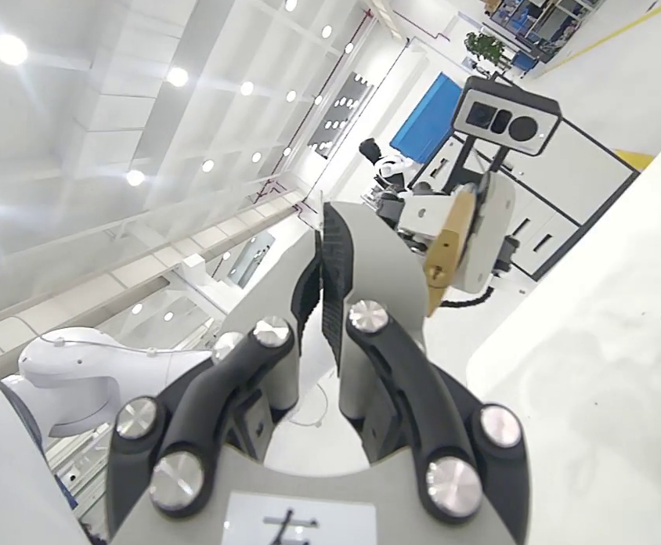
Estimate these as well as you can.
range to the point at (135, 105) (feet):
10
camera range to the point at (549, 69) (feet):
16
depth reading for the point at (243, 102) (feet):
15
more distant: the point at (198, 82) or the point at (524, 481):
point at (198, 82)
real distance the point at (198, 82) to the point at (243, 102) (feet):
3
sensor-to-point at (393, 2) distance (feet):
17
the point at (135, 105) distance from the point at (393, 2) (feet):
14
